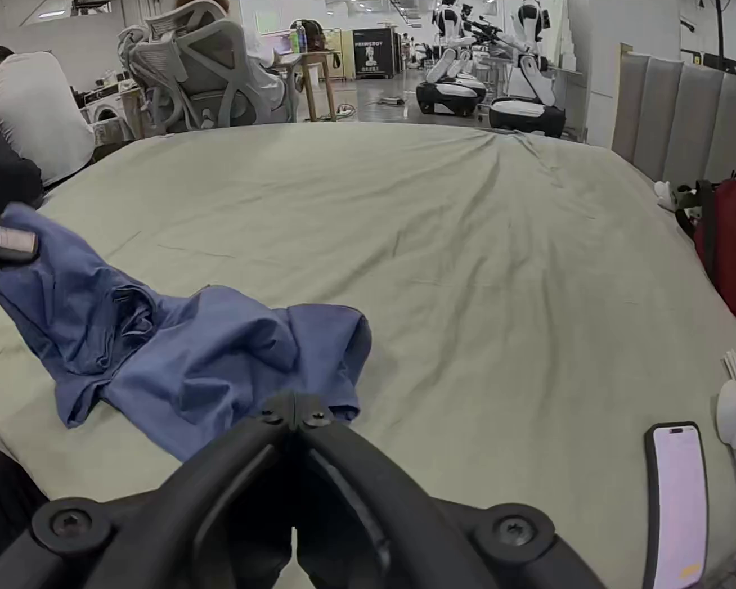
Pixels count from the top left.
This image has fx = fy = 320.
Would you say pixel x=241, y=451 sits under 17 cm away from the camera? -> yep
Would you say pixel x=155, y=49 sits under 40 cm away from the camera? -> nope
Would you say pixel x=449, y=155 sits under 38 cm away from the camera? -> nope
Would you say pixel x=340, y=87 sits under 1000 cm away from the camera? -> yep
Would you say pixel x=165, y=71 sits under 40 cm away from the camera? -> nope
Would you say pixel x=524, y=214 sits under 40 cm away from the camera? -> nope
